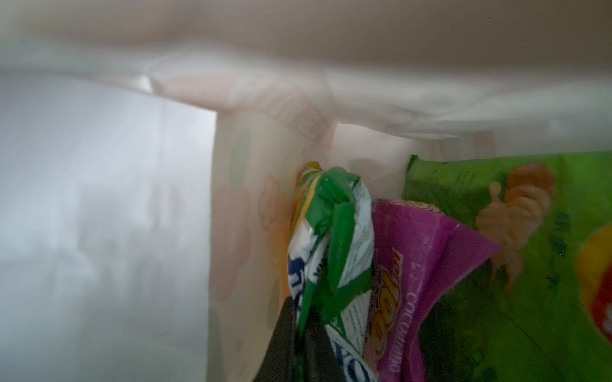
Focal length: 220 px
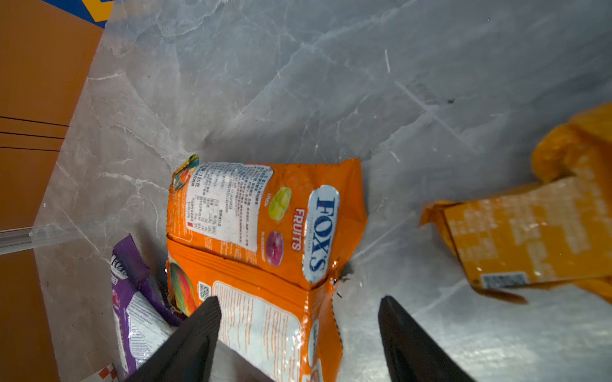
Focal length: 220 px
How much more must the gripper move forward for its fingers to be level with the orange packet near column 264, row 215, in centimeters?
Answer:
3
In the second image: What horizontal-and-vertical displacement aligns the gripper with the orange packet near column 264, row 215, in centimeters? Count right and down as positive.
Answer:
(-2, -3)
